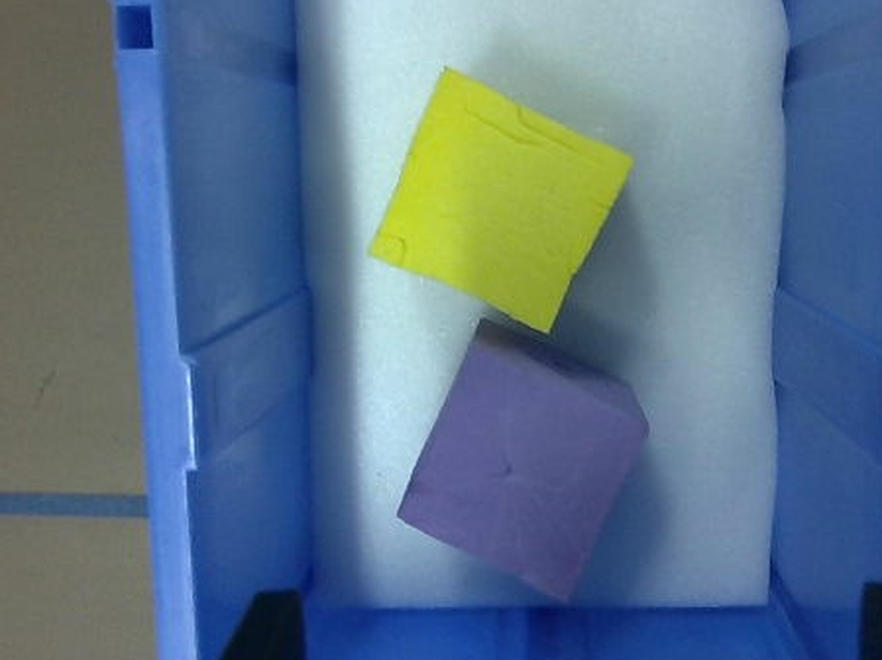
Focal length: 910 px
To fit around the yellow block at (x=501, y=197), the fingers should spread 6 cm.
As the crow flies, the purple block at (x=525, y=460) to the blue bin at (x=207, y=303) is 10 cm.
